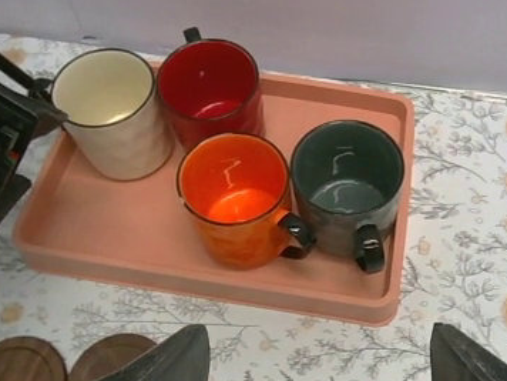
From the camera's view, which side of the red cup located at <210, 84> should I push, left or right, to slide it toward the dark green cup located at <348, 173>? left
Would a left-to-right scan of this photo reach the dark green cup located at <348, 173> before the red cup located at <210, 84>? no
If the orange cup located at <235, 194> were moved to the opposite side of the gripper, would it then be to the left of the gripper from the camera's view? no
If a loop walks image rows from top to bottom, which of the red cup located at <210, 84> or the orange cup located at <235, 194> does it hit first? the red cup
